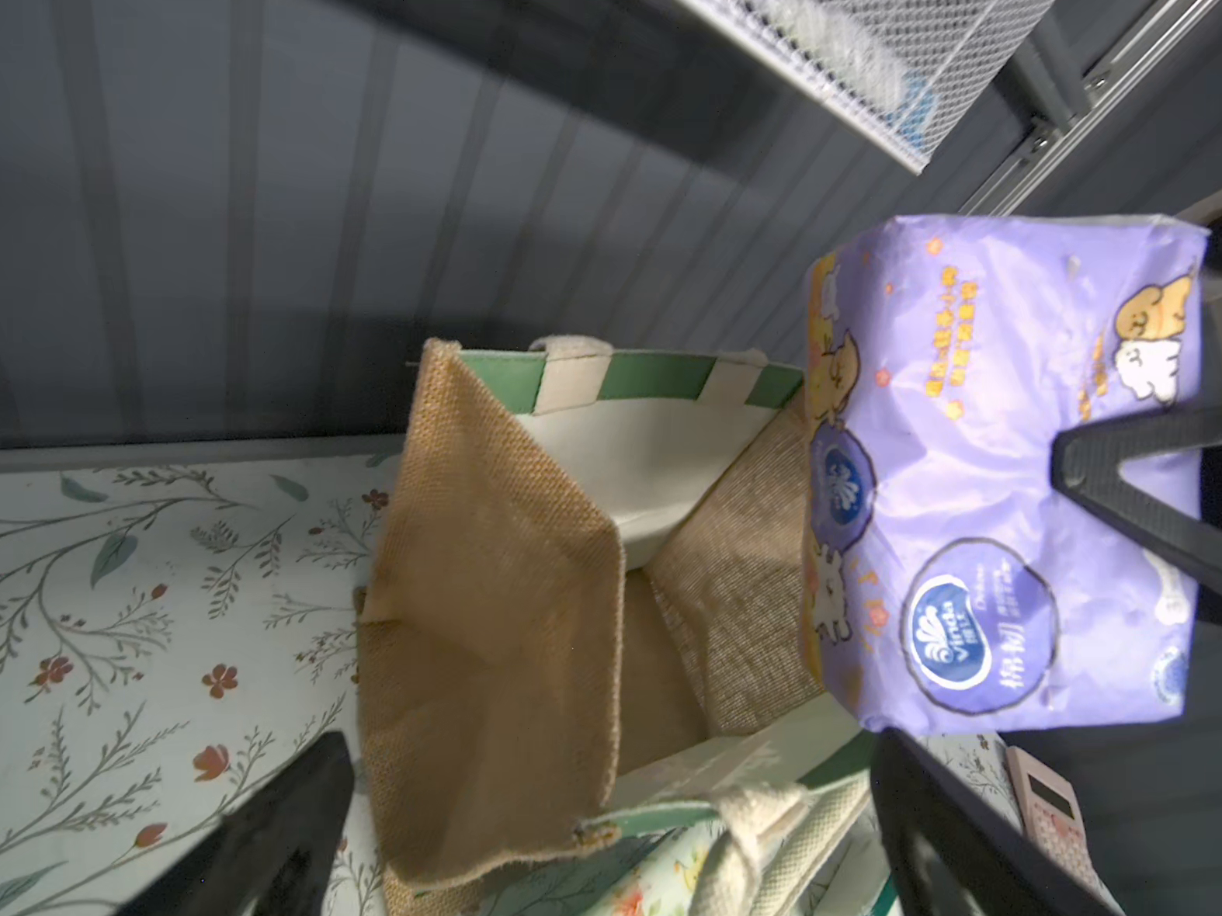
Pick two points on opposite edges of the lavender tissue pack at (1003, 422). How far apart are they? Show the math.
Physical span ≈ 12.8 cm
Endpoints: (998, 729), (1007, 218)
Span in the image = √((1007 − 998)² + (729 − 218)²) = 511 px
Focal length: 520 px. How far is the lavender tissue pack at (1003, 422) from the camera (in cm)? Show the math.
Depth = focal length × physical span / span in the image = 520 × 12.8 / 511 = 13.0 cm
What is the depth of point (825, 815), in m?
0.25
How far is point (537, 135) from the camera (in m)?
0.33
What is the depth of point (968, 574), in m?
0.14
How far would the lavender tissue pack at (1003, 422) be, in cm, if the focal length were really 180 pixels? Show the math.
Depth = focal length × physical span / span in the image = 180 × 12.8 / 511 = 4.5 cm
